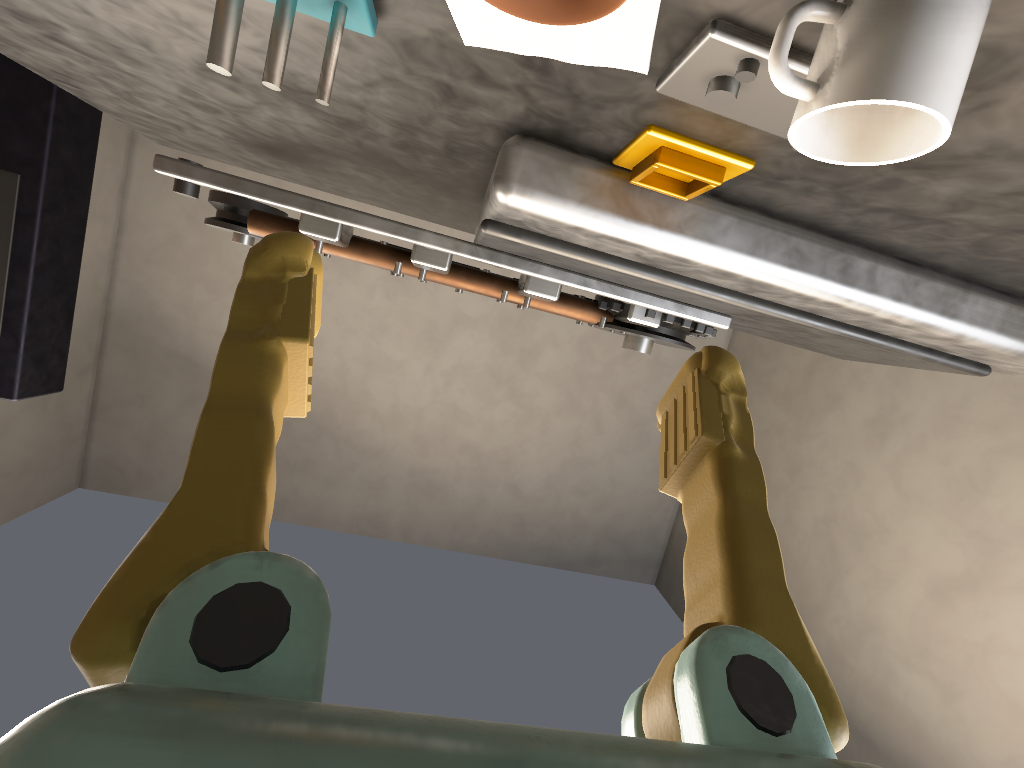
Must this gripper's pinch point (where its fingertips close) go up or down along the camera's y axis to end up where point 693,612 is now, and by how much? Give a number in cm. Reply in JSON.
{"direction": "down", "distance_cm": 5.5}

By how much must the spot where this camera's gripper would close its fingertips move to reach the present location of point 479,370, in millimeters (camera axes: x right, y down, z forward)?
(-215, -76, 3000)

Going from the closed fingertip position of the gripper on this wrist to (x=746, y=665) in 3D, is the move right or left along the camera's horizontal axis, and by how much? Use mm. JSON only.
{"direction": "right", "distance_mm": 33}

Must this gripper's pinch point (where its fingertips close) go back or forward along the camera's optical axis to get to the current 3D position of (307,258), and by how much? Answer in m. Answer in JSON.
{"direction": "back", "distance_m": 0.025}

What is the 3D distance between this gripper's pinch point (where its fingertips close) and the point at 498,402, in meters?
3.056

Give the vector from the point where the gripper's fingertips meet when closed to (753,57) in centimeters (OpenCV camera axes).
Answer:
(18.8, -23.8, 23.0)

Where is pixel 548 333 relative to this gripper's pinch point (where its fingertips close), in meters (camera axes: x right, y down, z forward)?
(0.245, -0.324, 3.025)

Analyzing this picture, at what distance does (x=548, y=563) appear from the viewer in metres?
3.418

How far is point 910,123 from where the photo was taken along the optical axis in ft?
1.077

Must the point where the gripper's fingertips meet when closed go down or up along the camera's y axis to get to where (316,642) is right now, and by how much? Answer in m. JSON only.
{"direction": "down", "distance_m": 0.042}

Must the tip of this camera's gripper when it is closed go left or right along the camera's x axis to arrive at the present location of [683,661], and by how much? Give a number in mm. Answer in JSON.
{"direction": "right", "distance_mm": 25}

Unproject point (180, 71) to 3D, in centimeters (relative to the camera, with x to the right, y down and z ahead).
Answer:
(-52.5, -49.5, 74.8)

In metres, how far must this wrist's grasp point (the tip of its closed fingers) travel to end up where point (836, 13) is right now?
0.340

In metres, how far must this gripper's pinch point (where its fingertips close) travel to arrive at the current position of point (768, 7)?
0.366

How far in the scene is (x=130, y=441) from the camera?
2910 mm

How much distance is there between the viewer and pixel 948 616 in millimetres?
1691

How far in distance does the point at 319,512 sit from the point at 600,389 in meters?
2.063

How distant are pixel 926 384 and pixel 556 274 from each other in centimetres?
194.4

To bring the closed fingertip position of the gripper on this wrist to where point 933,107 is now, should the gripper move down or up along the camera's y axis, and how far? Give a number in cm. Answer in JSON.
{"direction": "up", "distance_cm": 14.5}

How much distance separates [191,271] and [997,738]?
4095 millimetres
